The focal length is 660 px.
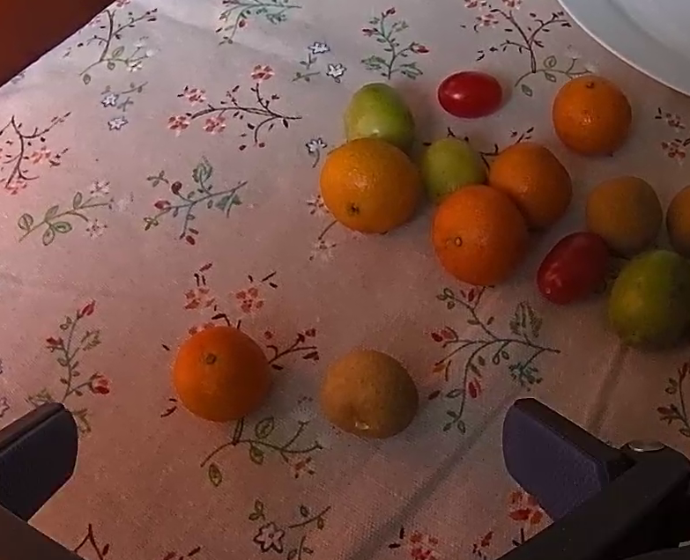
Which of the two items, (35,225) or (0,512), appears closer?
(0,512)

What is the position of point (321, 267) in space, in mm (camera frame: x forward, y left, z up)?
(236, 9, 5)

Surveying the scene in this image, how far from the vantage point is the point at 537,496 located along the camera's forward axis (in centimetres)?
12.3

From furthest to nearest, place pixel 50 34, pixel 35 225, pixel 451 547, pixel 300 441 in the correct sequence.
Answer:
pixel 50 34
pixel 35 225
pixel 300 441
pixel 451 547

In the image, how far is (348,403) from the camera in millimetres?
186

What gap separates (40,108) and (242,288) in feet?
0.530

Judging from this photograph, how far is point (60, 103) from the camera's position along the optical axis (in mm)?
302

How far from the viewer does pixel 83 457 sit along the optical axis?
203 millimetres

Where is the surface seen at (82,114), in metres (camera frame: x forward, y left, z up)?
(0.294, 0.127, 0.080)

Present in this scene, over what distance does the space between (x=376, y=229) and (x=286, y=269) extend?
0.117 feet

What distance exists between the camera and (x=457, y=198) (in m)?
0.212

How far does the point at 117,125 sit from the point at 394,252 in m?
0.146

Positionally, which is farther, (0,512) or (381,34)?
(381,34)

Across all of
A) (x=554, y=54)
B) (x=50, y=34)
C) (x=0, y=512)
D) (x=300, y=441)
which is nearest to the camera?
(x=0, y=512)

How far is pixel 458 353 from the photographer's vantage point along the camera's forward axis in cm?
21.2

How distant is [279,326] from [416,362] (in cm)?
4.8

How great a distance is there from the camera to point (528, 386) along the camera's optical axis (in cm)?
20.4

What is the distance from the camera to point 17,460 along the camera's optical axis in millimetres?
109

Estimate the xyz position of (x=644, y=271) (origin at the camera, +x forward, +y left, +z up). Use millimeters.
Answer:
(193, -95, 2)

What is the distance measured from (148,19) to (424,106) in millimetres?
165

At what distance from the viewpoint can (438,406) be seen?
20.3 centimetres

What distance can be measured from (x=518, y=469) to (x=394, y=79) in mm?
198

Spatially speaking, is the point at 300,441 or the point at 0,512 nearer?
the point at 0,512
